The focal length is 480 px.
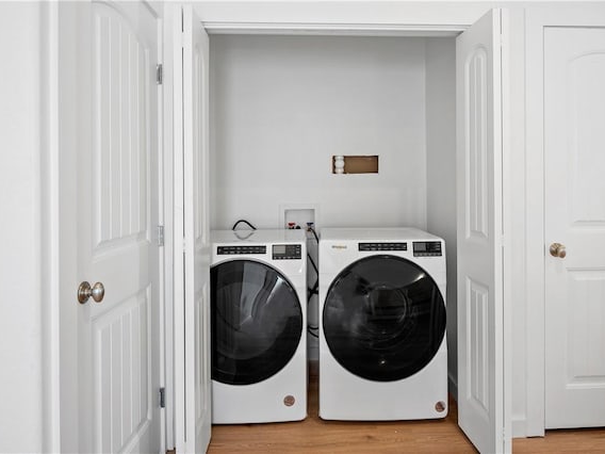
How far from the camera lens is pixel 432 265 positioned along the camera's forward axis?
239 cm

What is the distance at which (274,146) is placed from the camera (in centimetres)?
315

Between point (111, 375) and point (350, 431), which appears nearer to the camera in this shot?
point (111, 375)

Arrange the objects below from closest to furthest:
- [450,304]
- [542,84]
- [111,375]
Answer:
[111,375] < [542,84] < [450,304]

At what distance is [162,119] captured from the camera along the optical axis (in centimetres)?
201

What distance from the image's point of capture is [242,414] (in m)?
2.37

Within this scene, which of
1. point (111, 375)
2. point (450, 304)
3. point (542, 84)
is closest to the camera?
point (111, 375)

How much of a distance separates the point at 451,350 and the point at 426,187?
106 cm

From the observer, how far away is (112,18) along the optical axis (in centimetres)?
154

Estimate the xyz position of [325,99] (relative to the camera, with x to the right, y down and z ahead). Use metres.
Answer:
(0.15, -0.84, 3.17)

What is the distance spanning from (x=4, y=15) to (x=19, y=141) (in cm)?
28

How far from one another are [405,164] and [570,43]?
47.2 inches

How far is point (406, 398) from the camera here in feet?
7.91

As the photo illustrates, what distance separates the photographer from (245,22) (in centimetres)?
213

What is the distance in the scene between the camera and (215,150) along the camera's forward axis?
3.11 metres

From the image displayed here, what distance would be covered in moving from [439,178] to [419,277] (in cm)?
84

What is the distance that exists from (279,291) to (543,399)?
136 centimetres

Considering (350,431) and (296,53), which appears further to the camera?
(296,53)

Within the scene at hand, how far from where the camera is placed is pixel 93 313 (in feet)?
4.60

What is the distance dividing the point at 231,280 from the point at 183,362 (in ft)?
1.82

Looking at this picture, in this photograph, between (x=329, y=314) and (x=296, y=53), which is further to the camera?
(x=296, y=53)

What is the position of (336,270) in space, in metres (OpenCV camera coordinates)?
(0.17, 0.21, 2.38)

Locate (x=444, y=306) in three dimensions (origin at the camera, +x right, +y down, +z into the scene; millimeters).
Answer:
(706, 394, 2400)
